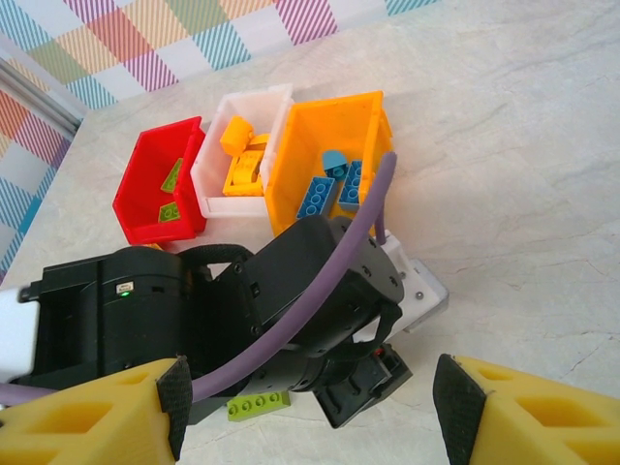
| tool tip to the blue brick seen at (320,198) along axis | 37.0 centimetres |
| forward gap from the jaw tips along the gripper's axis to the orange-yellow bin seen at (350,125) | 42.5 centimetres |
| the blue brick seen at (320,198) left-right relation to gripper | right |
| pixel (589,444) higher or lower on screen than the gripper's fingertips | lower |
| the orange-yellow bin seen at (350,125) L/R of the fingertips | right |
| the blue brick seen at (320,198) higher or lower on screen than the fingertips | higher |
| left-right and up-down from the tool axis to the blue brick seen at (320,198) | right: 1.5 centimetres, then down: 9.4 centimetres |
